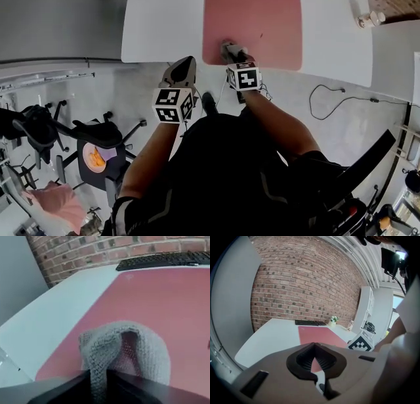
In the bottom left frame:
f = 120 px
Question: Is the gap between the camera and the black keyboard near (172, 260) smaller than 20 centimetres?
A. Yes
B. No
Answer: B

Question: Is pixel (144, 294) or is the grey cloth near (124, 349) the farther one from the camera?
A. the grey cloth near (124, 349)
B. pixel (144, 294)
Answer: B

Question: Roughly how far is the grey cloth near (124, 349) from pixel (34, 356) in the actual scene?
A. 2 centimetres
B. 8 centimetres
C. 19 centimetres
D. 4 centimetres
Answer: C

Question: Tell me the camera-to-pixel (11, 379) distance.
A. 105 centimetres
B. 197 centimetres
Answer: A

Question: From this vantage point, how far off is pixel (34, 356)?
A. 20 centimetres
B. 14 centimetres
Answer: A

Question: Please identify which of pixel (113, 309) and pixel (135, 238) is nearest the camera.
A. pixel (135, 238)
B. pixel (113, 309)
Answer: B

